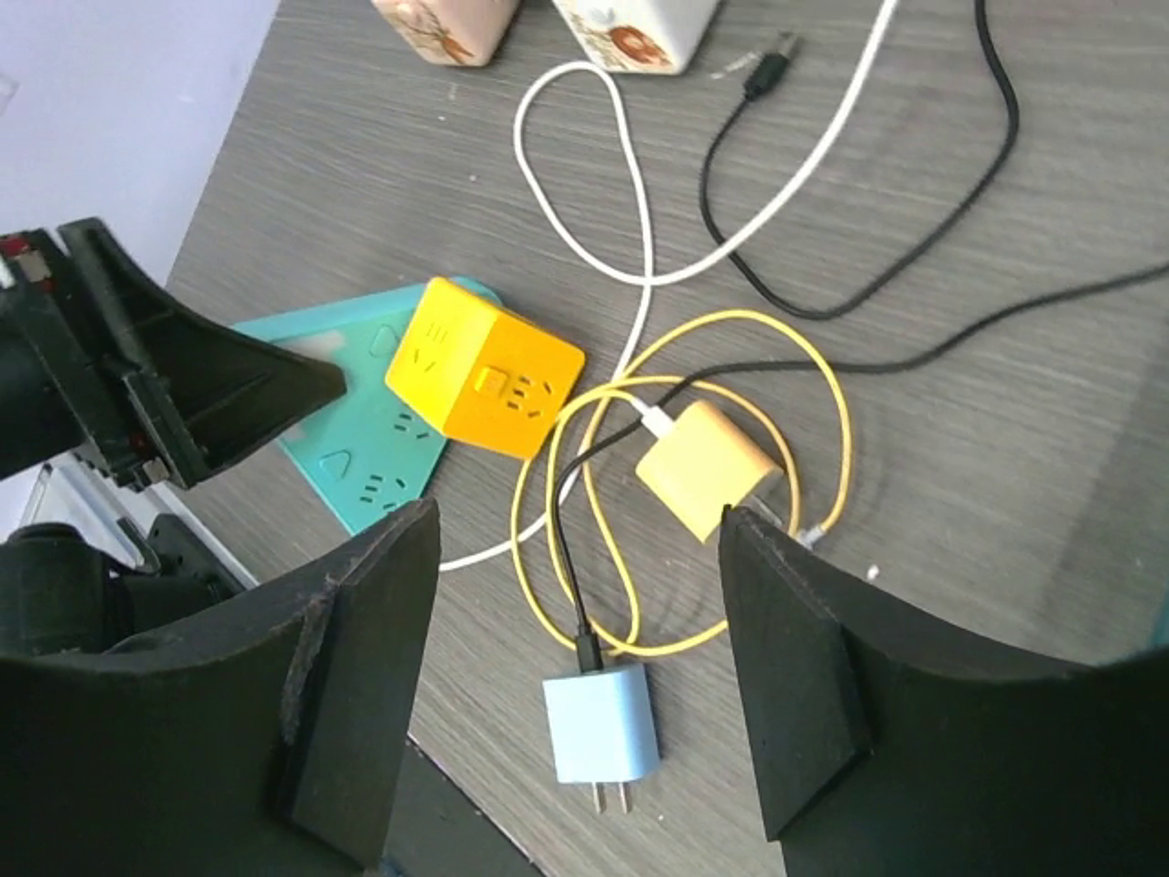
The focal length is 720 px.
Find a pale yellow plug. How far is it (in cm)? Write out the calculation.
Location: (704, 466)
Endpoints: (667, 504), (739, 432)
Span in the image = sqrt((739 - 667)^2 + (504 - 432)^2) = 102 px
Actual span ≈ 4.0 cm
Distance from the camera = focal length * actual span / span in the image = 720 * 4.0 / 102 = 28.2 cm
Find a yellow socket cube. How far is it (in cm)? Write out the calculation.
Location: (481, 373)
Endpoints: (404, 335), (556, 415)
Span in the image = sqrt((556 - 404)^2 + (415 - 335)^2) = 172 px
Actual span ≈ 7.9 cm
Distance from the camera = focal length * actual span / span in the image = 720 * 7.9 / 172 = 33.1 cm
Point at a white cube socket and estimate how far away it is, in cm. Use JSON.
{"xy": [623, 35], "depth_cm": 32.8}
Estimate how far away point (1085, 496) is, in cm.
23.9
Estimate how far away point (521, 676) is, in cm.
34.4
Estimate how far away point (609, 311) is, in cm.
35.1
